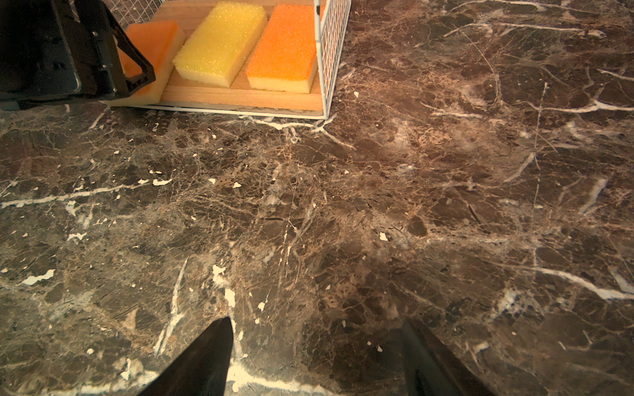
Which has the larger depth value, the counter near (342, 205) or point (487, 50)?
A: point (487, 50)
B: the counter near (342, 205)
A: point (487, 50)
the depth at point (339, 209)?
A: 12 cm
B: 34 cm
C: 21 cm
C: 21 cm
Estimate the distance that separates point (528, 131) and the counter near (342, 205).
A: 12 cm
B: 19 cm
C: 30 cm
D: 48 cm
B: 19 cm
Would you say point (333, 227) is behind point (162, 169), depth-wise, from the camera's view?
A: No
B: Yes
A: No
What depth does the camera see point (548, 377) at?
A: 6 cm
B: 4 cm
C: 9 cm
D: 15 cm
D: 15 cm
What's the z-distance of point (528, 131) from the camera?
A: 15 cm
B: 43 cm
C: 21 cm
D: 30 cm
C: 21 cm
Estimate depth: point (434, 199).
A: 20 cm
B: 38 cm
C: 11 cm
A: 20 cm
